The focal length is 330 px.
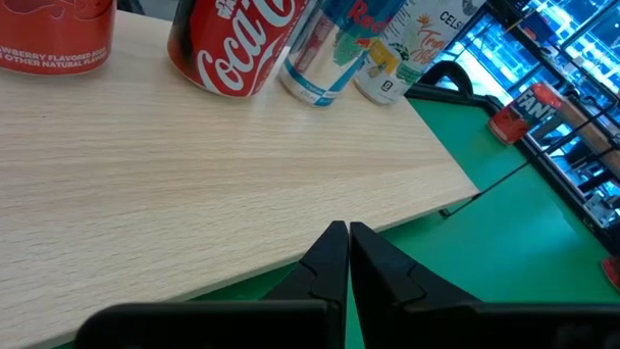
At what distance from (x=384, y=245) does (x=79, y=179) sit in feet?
0.418

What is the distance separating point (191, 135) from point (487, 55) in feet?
11.908

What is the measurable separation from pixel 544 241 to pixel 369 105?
35.8 centimetres

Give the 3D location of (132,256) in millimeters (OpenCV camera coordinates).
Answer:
(-68, 31, 127)

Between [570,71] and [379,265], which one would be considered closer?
[379,265]

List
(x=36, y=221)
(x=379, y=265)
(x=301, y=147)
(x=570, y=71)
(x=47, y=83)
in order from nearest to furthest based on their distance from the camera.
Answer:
1. (x=379, y=265)
2. (x=36, y=221)
3. (x=47, y=83)
4. (x=301, y=147)
5. (x=570, y=71)

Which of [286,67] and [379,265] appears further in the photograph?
[286,67]

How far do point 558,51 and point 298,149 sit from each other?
351.2cm

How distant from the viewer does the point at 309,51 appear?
24.8 centimetres

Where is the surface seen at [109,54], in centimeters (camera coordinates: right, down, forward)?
(-11.5, -6.9, 19.2)

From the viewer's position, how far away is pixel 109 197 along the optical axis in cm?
13.9

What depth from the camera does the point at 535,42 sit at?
2.878 meters

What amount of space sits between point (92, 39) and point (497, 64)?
11.880ft

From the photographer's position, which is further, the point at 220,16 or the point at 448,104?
the point at 448,104

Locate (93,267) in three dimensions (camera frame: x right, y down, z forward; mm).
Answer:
(-79, 34, 120)

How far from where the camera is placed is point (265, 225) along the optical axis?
0.174 m

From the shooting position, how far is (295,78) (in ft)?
0.855

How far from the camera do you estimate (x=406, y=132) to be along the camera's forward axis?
0.347 m

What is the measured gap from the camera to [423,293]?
0.060m

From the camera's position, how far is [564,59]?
2.771 m

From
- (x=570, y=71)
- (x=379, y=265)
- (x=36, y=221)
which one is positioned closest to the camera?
(x=379, y=265)

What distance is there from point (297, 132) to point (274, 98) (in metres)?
0.035

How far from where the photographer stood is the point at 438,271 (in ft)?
1.020
